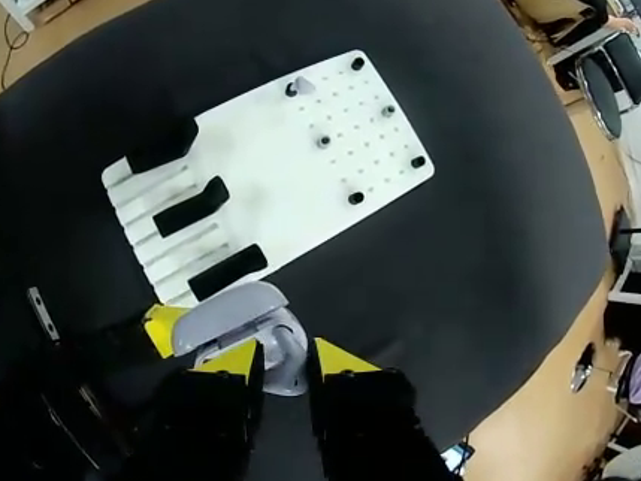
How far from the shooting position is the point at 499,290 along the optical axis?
0.34 meters

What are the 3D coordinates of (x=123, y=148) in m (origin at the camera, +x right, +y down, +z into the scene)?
(-0.187, -0.087, 0.250)

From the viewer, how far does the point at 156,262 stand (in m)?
0.25

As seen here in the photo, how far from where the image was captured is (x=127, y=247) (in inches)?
9.87

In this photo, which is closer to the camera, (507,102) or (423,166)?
(423,166)

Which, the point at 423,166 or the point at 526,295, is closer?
the point at 423,166

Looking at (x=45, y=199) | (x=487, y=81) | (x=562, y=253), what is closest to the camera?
(x=45, y=199)

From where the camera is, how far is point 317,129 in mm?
286

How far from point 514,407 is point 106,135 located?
1273mm

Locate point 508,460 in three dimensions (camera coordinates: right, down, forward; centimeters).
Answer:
(77.4, 88.6, 86.5)

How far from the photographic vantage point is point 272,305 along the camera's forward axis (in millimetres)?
114

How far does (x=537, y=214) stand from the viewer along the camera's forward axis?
36.4cm

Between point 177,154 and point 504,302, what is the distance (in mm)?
398

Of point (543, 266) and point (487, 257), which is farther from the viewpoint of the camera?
point (543, 266)

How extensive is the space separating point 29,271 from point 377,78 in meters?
0.42

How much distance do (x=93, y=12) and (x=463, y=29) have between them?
151.6cm

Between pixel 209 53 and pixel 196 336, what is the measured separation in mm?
288

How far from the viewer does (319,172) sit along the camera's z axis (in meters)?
0.29

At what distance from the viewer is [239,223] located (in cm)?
26.8

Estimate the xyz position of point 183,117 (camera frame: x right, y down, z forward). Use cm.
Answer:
(-12.9, -11.7, 26.4)

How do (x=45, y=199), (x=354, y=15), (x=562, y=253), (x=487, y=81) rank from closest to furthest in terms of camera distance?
(x=45, y=199)
(x=354, y=15)
(x=487, y=81)
(x=562, y=253)

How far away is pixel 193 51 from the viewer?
10.44 inches

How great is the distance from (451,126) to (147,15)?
0.38m
